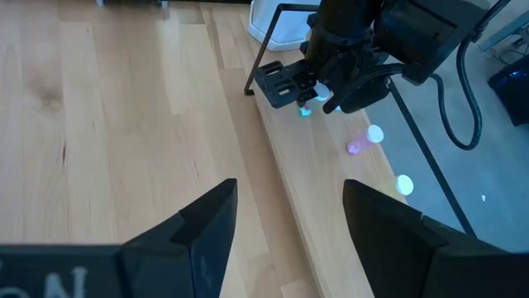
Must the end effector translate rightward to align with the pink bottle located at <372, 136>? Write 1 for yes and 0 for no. 1
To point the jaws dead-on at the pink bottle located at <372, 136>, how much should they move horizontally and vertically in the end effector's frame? 0.146 m right, 0.069 m down
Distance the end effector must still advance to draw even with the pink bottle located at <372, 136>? 0.271 m
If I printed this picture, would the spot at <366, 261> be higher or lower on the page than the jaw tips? lower
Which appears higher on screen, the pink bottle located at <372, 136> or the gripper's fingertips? the pink bottle located at <372, 136>
